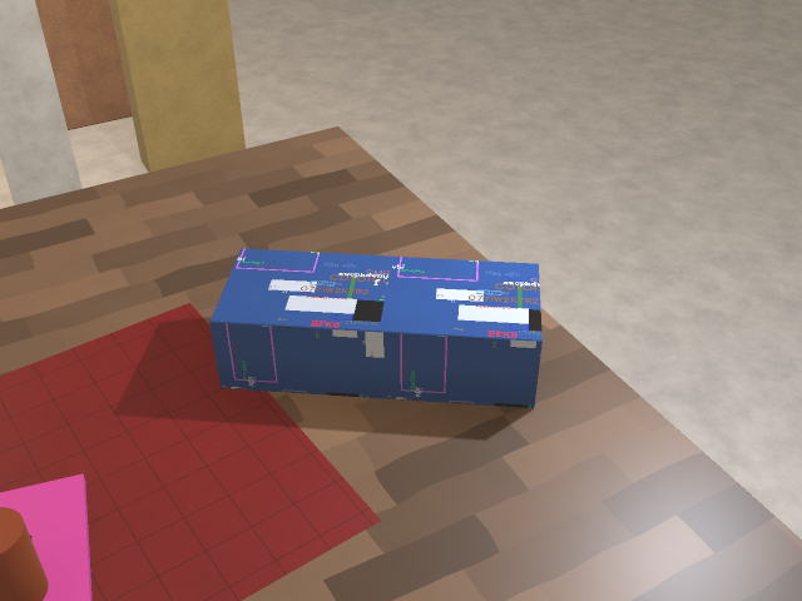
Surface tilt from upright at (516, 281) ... 90°
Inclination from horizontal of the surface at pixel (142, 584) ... 0°
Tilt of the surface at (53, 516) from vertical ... 90°
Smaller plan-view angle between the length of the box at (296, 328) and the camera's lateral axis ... 5°
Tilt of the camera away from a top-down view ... 53°
